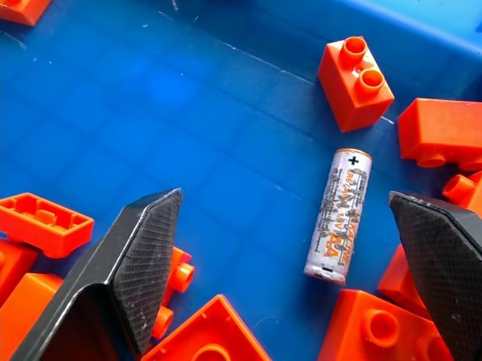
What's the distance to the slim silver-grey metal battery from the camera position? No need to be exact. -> 11 centimetres
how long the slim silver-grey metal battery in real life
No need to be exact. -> 5 centimetres
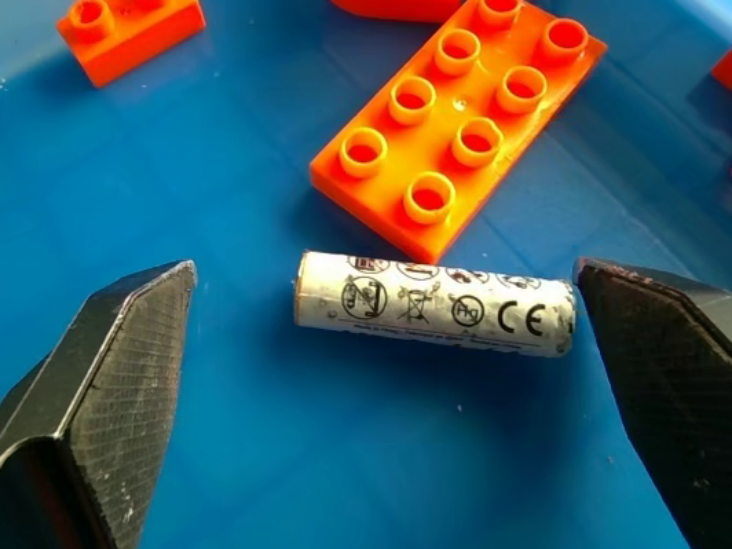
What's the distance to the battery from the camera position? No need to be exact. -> 9 centimetres
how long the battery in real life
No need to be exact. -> 5 centimetres
